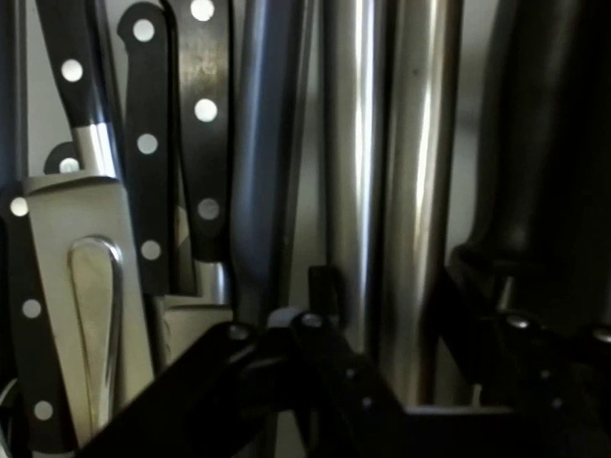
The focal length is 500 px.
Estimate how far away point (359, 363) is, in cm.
10.1
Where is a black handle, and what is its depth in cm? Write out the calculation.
Pixel: (143, 29)
Opposite edges: (124, 150), (173, 147)
Span in pixels = sqrt((173 - 124)^2 + (150 - 147)^2) = 49 px
True span: about 1.8 cm
Depth = focal length * true span / span in pixels = 500 * 1.8 / 49 = 18.4 cm
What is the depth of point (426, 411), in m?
0.096
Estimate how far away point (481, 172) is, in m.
0.174
